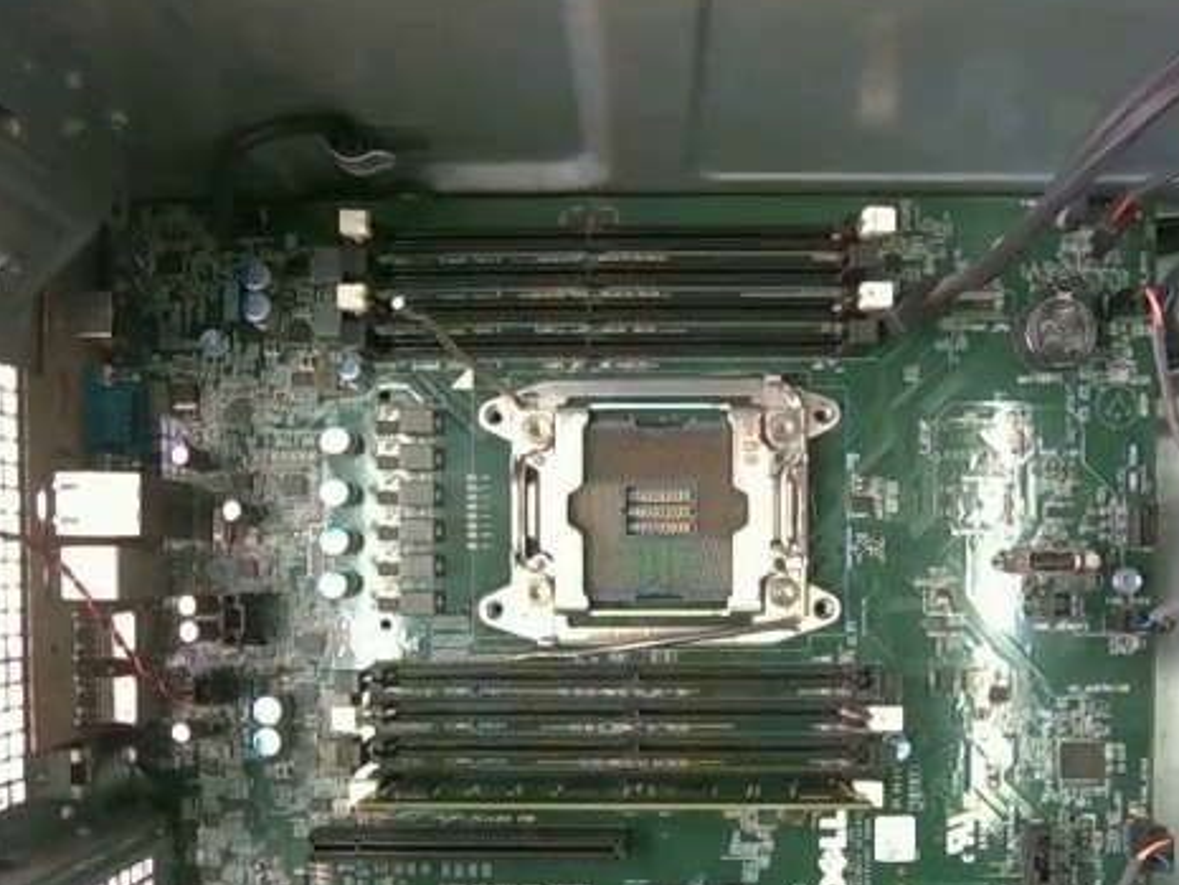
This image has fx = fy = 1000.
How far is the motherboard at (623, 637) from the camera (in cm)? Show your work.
Physical span: about 28.2 cm
Edges: (161, 653), (1141, 621)
Span in the image = sqrt((1141 - 161)^2 + (653 - 621)^2) = 981 px
Depth = focal length * physical span / span in the image = 1000 * 28.2 / 981 = 28.7 cm
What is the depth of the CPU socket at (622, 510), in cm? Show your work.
Physical span: about 8.4 cm
Edges: (513, 510), (807, 510)
Span in the image = 807 - 513 = 294 px
Depth = focal length * physical span / span in the image = 1000 * 8.4 / 294 = 28.6 cm
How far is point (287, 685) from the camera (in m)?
0.292
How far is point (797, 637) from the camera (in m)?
0.289
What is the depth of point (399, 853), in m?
0.287
